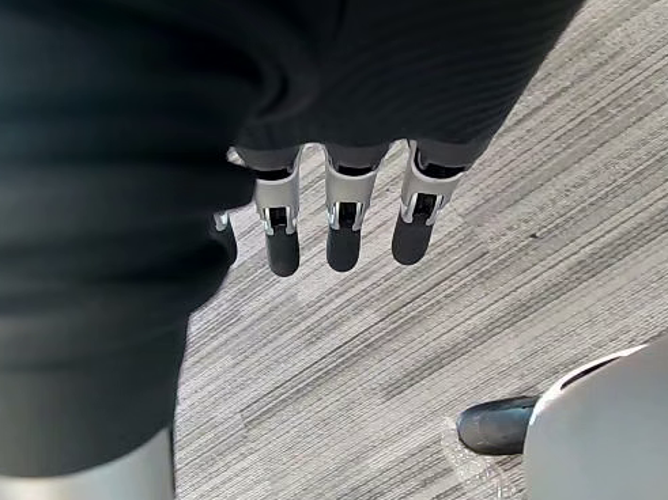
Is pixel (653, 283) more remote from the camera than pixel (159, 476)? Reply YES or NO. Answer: YES
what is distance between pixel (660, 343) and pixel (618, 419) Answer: about 35 millimeters
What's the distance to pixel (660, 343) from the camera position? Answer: about 164 millimeters
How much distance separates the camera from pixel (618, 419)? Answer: about 157 millimeters
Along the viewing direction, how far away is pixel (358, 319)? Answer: about 601 millimeters
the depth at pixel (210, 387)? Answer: about 635 millimeters
